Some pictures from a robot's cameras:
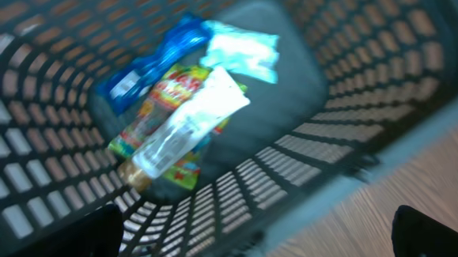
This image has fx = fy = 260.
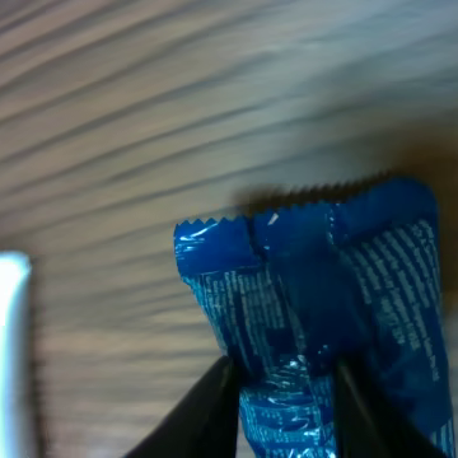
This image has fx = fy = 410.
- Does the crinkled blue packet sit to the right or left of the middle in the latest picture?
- Right.
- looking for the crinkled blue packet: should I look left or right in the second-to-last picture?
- Left.
